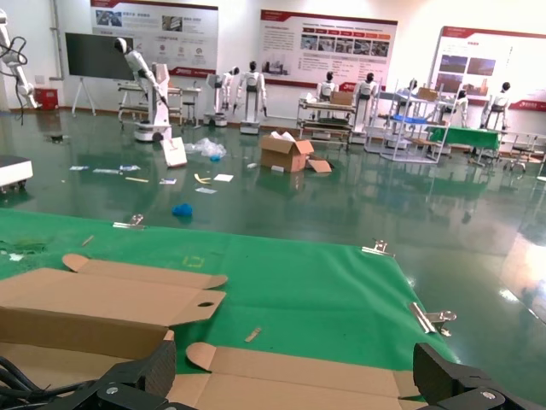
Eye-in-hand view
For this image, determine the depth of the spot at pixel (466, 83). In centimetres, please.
Approximately 632.1 centimetres.
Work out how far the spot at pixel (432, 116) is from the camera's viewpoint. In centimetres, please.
About 624.4 centimetres.
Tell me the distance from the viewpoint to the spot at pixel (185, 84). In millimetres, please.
Around 7072 millimetres.
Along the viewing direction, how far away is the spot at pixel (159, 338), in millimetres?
Estimated at 418 millimetres.
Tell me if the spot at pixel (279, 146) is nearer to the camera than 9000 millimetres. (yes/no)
yes
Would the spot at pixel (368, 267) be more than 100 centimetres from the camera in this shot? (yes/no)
no
